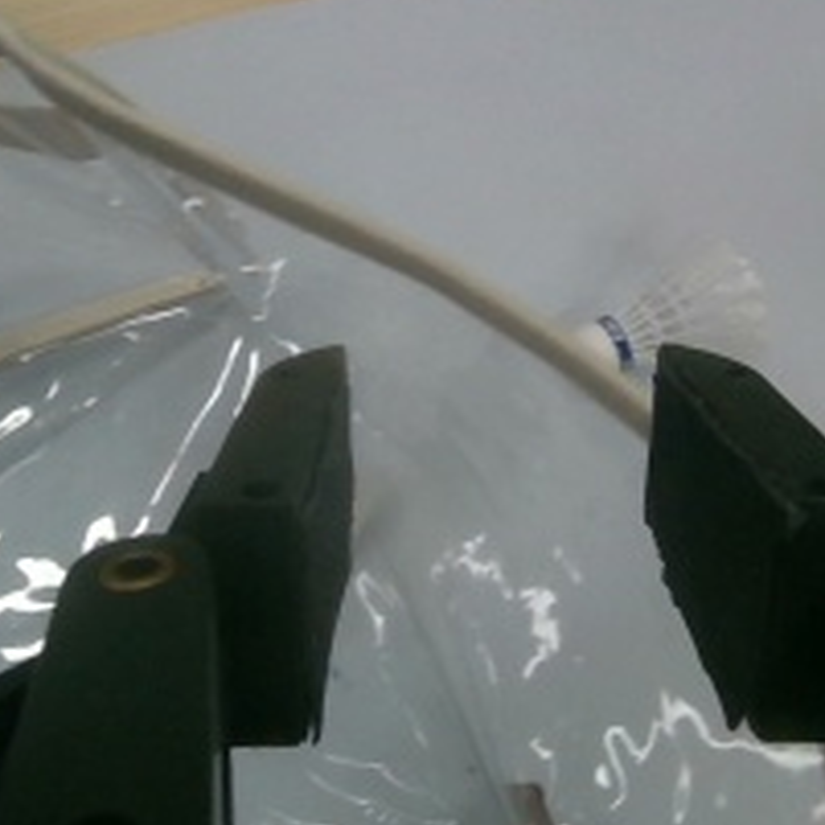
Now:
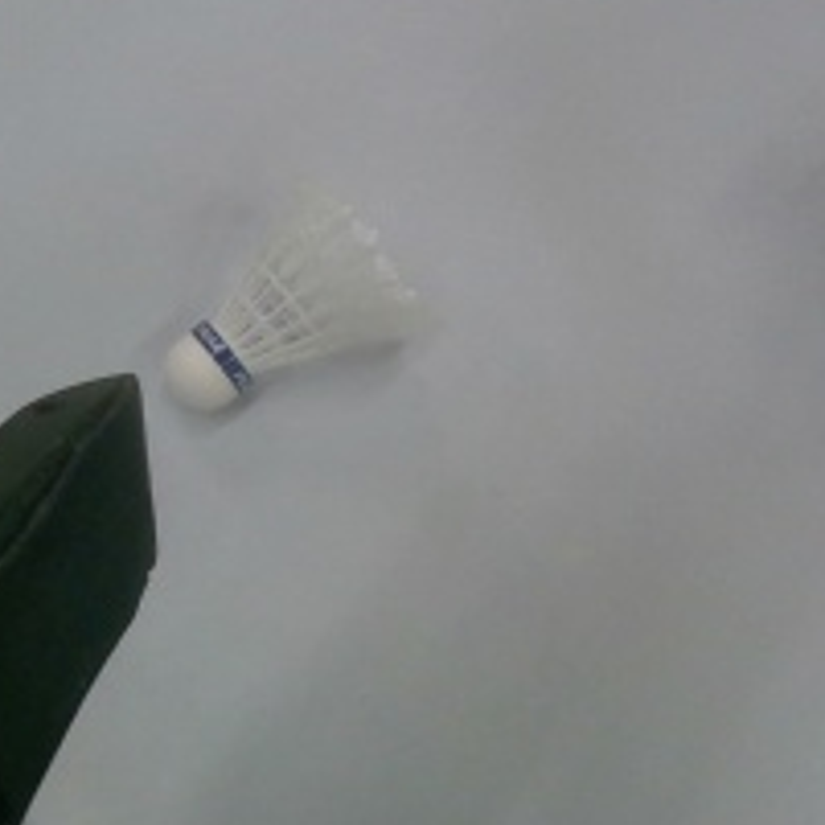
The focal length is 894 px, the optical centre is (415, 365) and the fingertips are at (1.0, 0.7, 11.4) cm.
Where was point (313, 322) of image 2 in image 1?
[693, 335]
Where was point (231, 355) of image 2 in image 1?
[627, 345]
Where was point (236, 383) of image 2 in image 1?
[623, 366]
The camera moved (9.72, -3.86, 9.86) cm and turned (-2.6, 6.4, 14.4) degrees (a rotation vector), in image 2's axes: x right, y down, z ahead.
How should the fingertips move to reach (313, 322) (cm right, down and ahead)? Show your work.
In image 1: (693, 335)
Lens distortion: small
Without the rotation = (693, 335) rotated by (2.6, -6.4, -14.4) degrees = (568, 242)
Disparity in x = 568 − 313 = 255 px
Pixels from centre = 568 − 415 = 153 px
Depth = (focal length × move right − pixels from centre × move ahead) ÷ disparity = (894 × 9.72 − 153 × 9.86) ÷ 255 = (8689.68 − 1508.58) ÷ 255 = 7181.1 ÷ 255 = 28.2 cm
Right of the camera = (x − centre x) × depth ÷ focal length = (313 − 415) × 28.2 ÷ 894 = -3.2 cm
Down from the camera = (y − centre y) × depth ÷ focal length = (322 − 365) × 28.2 ÷ 894 = -1.4 cm
From the fingertips = (right, down, depth) − fingertips = (-3.2, -1.4, 28.2) − (1.0, 0.7, 11.4) = (-4.2, -2.1, 16.8) cm
Would the fingertips close on that exact spot? no
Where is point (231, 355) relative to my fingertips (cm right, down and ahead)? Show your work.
In image 1: (627, 345)
Lens distortion: small
Without the rotation = (627, 345) rotated by (2.6, -6.4, -14.4) degrees = (509, 267)
Disparity in x = 509 − 231 = 278 px
Pixels from centre = 509 − 415 = 94 px
Depth = (focal length × move right − pixels from centre × move ahead) ÷ disparity = (894 × 9.72 − 94 × 9.86) ÷ 278 = (8689.68 − 926.84) ÷ 278 = 7762.84 ÷ 278 = 27.9 cm
Right of the camera = (x − centre x) × depth ÷ focal length = (231 − 415) × 27.9 ÷ 894 = -5.7 cm
Down from the camera = (y − centre y) × depth ÷ focal length = (355 − 365) × 27.9 ÷ 894 = -0.3 cm
From the fingertips = (right, down, depth) − fingertips = (-5.7, -0.3, 27.9) − (1.0, 0.7, 11.4) = (-6.7, -1.0, 16.5) cm
Would the fingertips close on that exact spot? no
